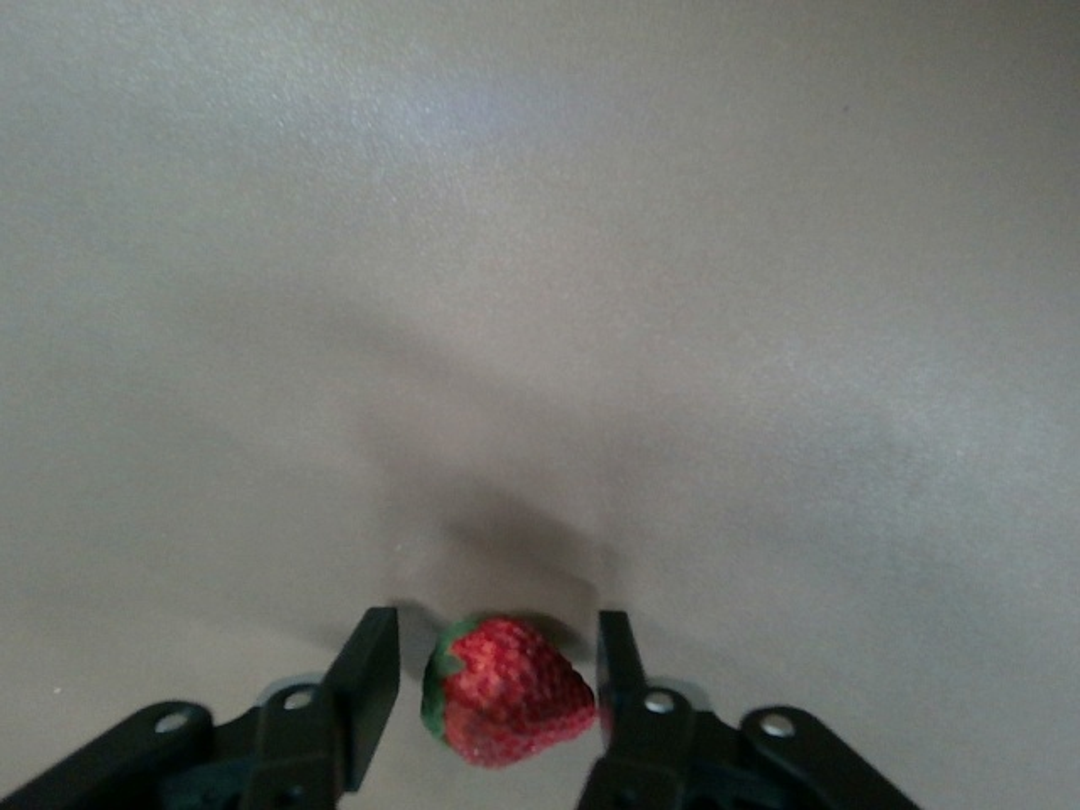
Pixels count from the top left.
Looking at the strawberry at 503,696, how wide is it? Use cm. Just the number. 3.4
